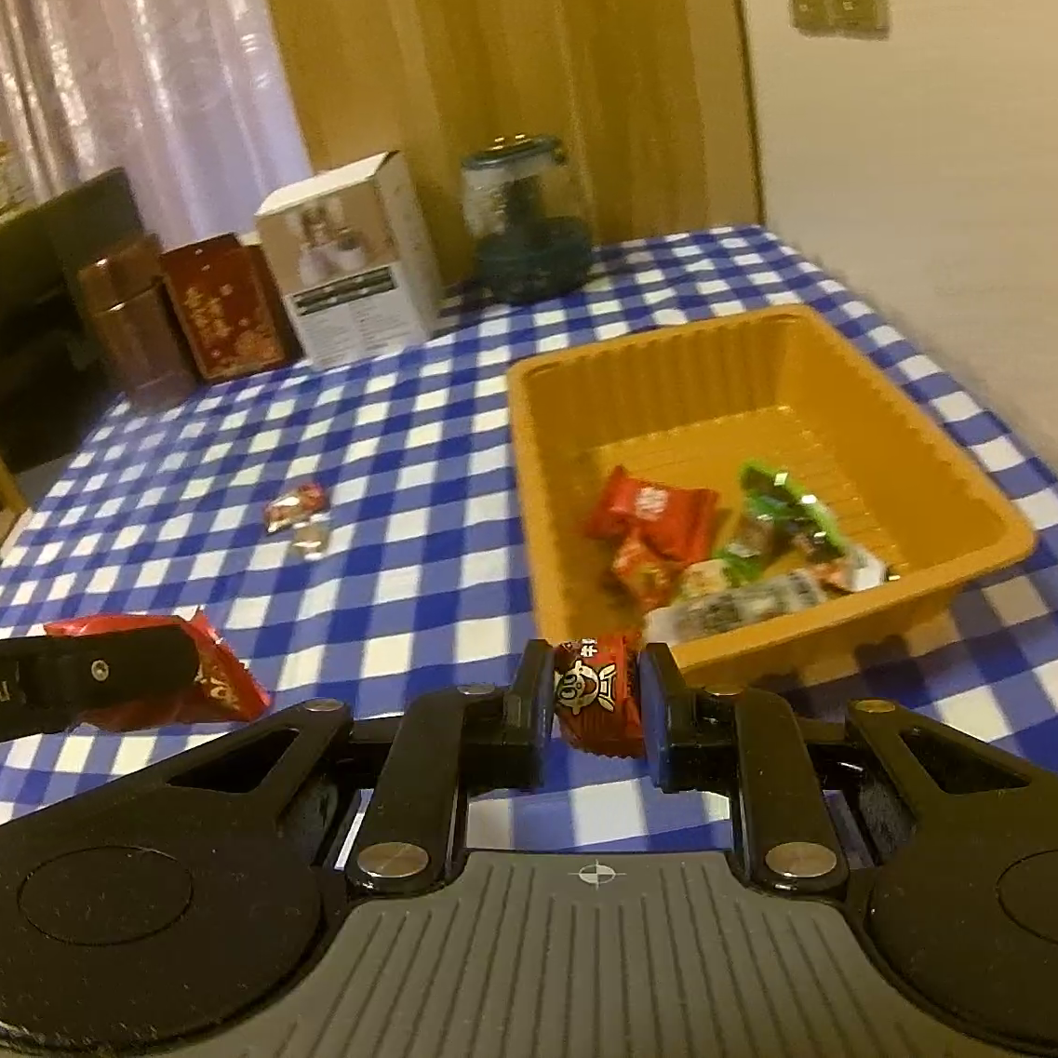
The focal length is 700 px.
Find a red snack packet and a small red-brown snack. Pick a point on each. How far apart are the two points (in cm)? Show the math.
Red snack packet: at (599, 716), depth ≈ 12.6 cm
Small red-brown snack: at (677, 517), depth ≈ 37.7 cm
Gap in the image plane ≈ 5.3 cm
Depth gap = 37.7 - 12.6 = 25.1 cm
Total distance = √(gap in the image plane² + depth gap²) = √(5.3² + 25.1²) = 25.7 cm
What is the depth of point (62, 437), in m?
0.874
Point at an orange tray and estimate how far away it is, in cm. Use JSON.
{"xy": [677, 405], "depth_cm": 47.4}
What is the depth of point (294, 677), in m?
0.359
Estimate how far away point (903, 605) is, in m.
0.277
